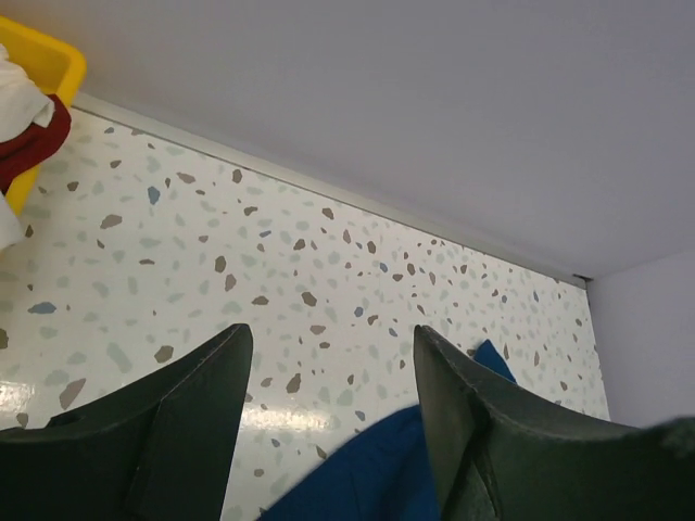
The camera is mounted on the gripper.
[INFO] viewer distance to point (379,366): 536 millimeters.
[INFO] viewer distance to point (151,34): 399 millimeters.
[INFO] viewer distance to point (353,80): 442 millimeters.
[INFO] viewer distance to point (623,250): 769 millimeters.
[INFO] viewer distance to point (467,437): 84 millimeters.
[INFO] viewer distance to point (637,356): 793 millimeters.
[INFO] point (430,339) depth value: 126 millimeters.
